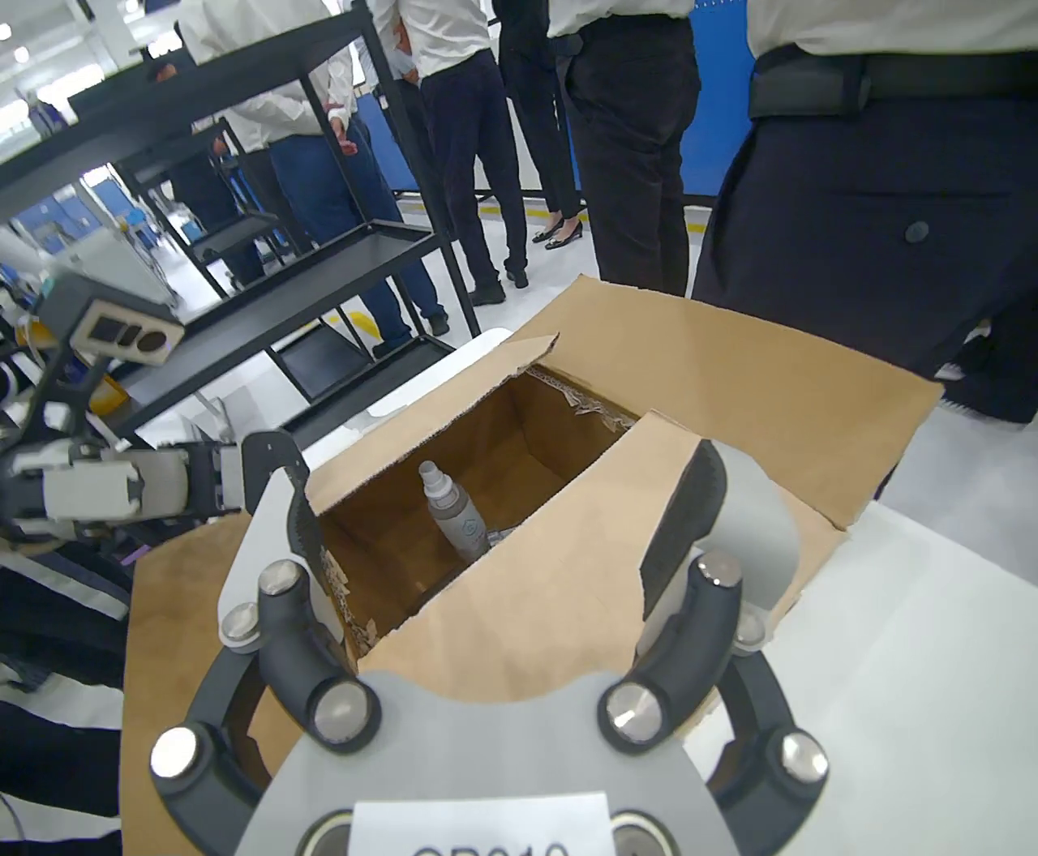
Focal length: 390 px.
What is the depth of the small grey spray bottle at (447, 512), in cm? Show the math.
Physical size ≈ 3.4 cm
Opposite edges: (435, 520), (470, 499)
Size in pixels = √((470 − 435)² + (520 − 499)²) = 41 px
Distance = focal length × physical size ÷ size in pixels = 390 × 3.4 ÷ 41 = 32.3 cm
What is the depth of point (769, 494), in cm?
7.8
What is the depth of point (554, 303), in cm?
38.7
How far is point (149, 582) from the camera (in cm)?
26.1
